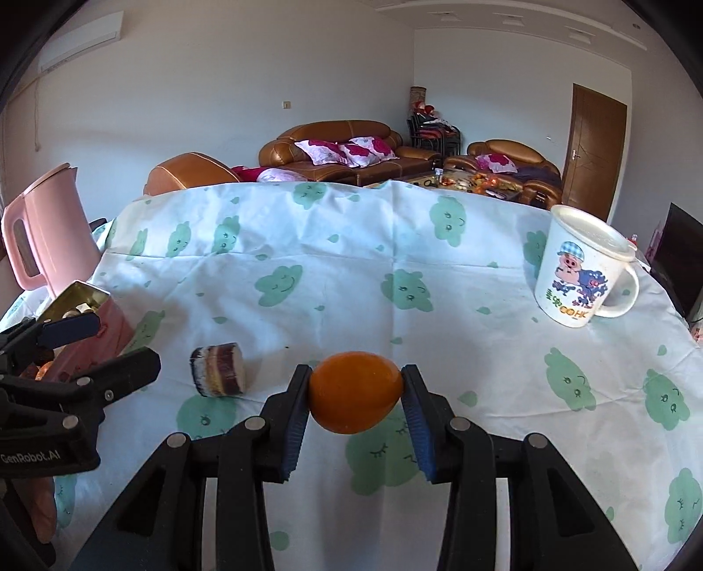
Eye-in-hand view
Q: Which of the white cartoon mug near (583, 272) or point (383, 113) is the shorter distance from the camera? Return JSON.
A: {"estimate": "white cartoon mug near (583, 272)"}
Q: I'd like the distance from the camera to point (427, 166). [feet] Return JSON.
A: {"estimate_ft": 9.5}
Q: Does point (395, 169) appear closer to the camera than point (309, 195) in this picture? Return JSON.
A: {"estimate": false}
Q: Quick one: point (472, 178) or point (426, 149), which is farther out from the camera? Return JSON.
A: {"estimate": "point (426, 149)"}
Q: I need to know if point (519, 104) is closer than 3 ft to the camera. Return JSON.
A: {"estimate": false}
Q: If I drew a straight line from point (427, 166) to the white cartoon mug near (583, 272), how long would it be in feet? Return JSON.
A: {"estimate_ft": 10.7}
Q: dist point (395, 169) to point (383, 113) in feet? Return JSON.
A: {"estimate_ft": 5.0}
